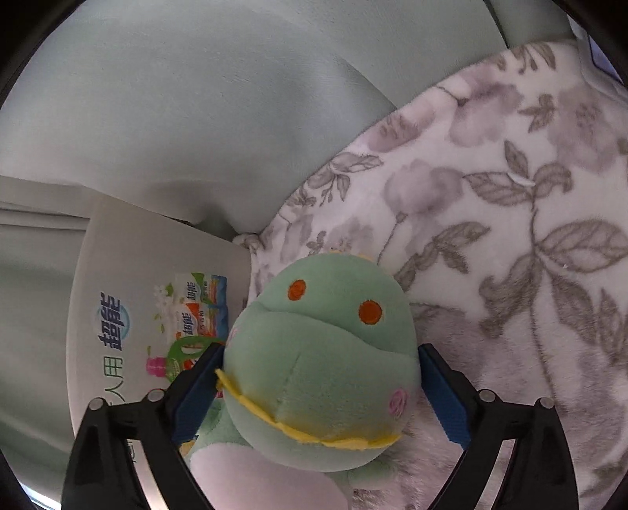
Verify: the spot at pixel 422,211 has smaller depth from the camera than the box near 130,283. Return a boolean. True
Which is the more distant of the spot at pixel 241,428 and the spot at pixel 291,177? The spot at pixel 291,177
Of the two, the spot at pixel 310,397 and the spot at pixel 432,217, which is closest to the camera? The spot at pixel 310,397
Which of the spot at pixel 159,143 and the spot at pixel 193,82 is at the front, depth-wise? The spot at pixel 193,82
